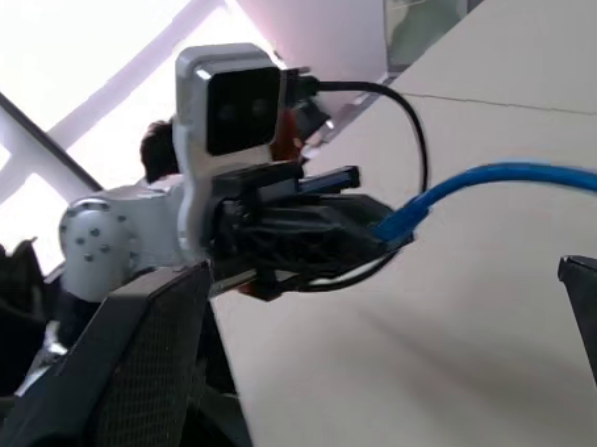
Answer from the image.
1. Tell me how far into the scene the spot at (137, 439) sits, measured from the camera.
(1) 4.6 cm
(2) 3.1 cm
(3) 6.8 cm
(3)
2. Say the depth of the spot at (80, 370).
(1) 4.0 cm
(2) 6.5 cm
(2)
3. I'm trying to figure out how much farther back the spot at (151, 233) is than the spot at (138, 283). Any idea?
(1) 21.6 cm
(2) 39.1 cm
(3) 70.7 cm
(4) 127.9 cm
(1)
4. Quick one: depth of the spot at (229, 174)?
(1) 11.7 cm
(2) 24.7 cm
(3) 5.5 cm
(4) 52.1 cm
(2)
5. What is the distance between the camera and the spot at (221, 163)?
(1) 5.8 cm
(2) 24.9 cm
(3) 15.3 cm
(4) 9.4 cm
(2)
6. From this vantage point, how far off is the spot at (300, 268)?
(1) 6.8 cm
(2) 21.7 cm
(3) 38.8 cm
(4) 12.2 cm
(2)
